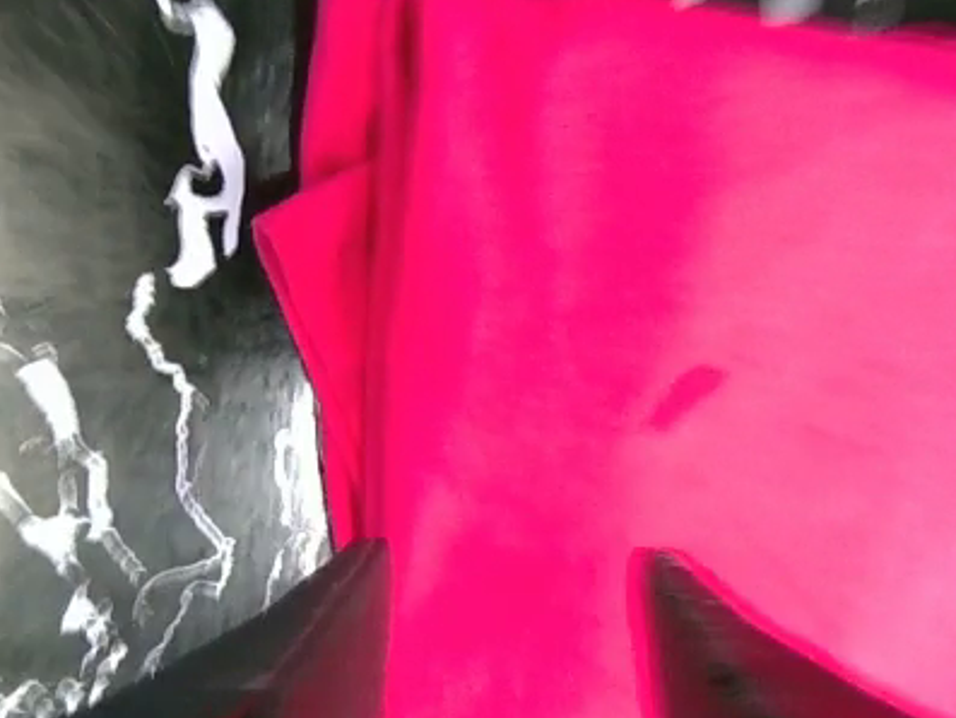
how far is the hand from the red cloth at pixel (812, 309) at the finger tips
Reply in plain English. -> The red cloth at pixel (812, 309) lies roughly 0.109 meters from the fingertips.
